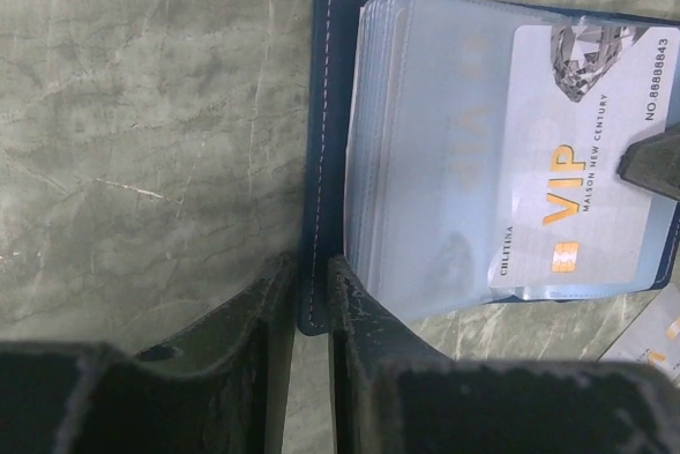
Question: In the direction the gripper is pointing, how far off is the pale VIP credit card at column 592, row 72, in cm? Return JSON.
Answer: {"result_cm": 4.7}

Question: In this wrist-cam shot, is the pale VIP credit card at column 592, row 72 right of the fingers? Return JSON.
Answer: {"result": true}

